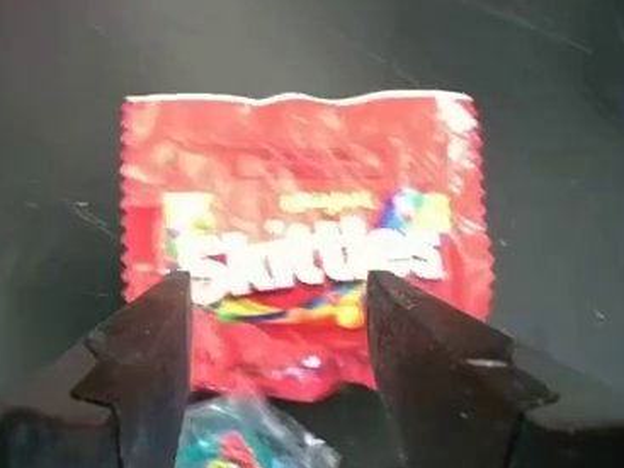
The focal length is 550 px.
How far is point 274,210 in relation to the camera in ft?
0.411

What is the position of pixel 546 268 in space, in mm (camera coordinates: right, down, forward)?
(56, 8, 144)

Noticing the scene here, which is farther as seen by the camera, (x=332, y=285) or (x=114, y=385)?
(x=332, y=285)

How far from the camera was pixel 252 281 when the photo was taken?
12.3 cm

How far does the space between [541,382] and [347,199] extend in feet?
0.218

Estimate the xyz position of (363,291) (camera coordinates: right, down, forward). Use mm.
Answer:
(11, 13, 126)

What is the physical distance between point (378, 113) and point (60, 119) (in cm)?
7.6

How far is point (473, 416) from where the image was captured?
0.075 m

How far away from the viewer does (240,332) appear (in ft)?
0.405

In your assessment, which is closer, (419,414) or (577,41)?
(419,414)

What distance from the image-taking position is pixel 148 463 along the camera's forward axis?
6.9cm

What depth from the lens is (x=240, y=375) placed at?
12.5 cm

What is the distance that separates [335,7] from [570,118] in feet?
0.211

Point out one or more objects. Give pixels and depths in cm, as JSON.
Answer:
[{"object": "red packet", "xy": [274, 302], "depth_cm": 12.4}, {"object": "teal sweet", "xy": [238, 463], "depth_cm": 12.9}]

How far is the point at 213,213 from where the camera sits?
123 millimetres

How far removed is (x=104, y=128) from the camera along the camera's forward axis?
0.125m

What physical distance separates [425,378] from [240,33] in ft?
0.293

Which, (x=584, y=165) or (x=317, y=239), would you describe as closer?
(x=317, y=239)
